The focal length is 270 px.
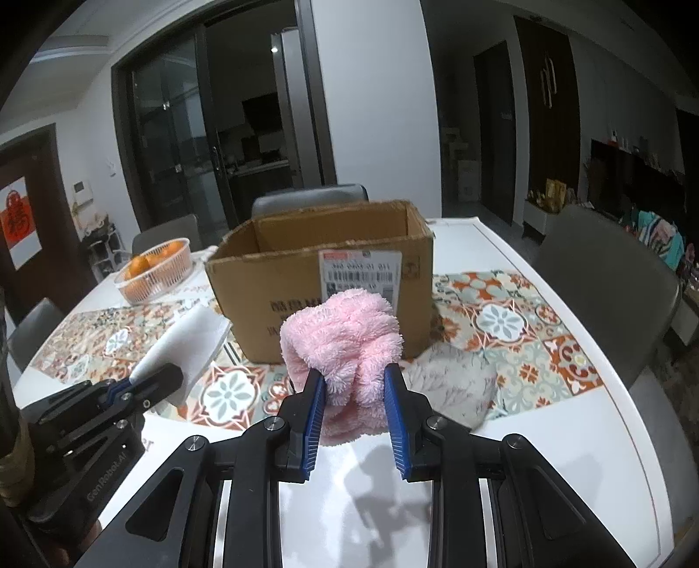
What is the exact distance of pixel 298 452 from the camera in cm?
6.9

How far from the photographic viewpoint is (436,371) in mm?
265

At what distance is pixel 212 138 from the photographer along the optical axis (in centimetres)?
128.5

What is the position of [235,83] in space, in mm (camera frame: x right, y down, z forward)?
(-1560, -2876, 2426)

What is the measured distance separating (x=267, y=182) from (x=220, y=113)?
51.68 inches

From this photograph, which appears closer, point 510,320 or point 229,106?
point 510,320

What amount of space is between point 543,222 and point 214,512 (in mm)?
2474

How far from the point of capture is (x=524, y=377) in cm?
25.7

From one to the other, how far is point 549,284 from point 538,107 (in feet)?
7.520

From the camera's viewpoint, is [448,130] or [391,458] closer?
[391,458]

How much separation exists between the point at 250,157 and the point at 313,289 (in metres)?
3.871

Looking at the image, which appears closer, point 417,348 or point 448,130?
point 417,348

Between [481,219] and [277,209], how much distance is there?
8.626 feet

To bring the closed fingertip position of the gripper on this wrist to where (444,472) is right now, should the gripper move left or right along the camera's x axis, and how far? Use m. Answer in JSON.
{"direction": "right", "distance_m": 0.023}

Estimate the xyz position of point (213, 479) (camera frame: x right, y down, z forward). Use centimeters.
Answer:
(-4.2, 5.4, 6.0)

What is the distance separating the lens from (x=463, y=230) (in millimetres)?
618

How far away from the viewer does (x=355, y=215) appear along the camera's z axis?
1.156 feet

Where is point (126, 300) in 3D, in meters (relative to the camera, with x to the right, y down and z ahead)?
(-0.642, 0.000, 0.561)

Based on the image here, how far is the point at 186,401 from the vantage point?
0.926 feet

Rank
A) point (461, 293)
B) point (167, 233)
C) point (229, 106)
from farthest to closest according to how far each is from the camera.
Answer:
point (229, 106) > point (167, 233) > point (461, 293)

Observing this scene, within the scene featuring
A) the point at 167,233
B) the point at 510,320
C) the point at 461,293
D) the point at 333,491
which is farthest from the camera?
the point at 167,233

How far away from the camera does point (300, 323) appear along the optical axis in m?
0.128

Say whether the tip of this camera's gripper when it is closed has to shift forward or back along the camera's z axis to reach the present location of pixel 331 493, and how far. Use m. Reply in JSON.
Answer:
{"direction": "forward", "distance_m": 0.061}

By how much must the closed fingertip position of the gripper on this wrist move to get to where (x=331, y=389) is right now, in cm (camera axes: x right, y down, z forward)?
(-1.0, 0.2, -1.8)

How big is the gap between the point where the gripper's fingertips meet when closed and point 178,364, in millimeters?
118

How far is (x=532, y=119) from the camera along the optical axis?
1.550m

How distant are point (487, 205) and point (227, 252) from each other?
351.2cm
